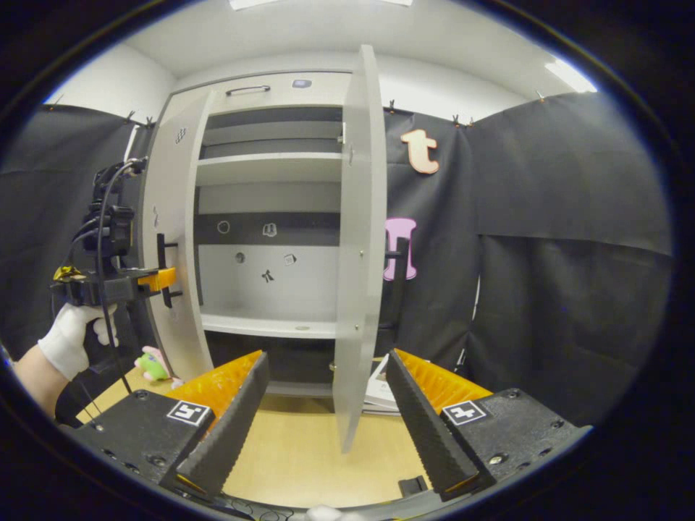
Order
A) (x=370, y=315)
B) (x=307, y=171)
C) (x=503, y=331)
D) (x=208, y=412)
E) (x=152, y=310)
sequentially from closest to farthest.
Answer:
1. (x=208, y=412)
2. (x=370, y=315)
3. (x=152, y=310)
4. (x=307, y=171)
5. (x=503, y=331)

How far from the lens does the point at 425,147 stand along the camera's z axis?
66.0 cm

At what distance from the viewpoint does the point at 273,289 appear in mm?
612

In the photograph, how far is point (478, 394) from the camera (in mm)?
78

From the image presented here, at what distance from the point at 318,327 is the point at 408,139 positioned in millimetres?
692

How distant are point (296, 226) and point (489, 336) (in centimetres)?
79.0

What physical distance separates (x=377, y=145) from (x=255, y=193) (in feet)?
1.591

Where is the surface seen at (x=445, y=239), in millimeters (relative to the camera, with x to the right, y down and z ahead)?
(325, -78, 714)

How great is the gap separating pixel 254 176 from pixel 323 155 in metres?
0.189

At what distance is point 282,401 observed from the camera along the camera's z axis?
0.510 m

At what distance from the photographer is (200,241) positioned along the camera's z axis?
554 millimetres

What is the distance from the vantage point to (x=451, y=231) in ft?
2.343

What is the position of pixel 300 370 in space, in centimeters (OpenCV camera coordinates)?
(-11.7, 32.4, 53.1)

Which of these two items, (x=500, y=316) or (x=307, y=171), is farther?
(x=500, y=316)

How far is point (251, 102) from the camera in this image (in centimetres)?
32.6

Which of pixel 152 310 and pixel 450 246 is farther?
pixel 450 246

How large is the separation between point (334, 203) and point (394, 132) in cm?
36.7

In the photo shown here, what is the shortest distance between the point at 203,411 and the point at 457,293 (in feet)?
2.718

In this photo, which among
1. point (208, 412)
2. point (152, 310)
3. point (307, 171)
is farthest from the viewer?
point (307, 171)

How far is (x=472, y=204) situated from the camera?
0.714 m

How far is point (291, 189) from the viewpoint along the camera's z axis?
57.0cm

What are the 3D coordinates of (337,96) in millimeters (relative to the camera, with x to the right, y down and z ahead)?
(-8, -358, 340)

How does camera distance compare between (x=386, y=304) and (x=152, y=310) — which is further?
(x=386, y=304)
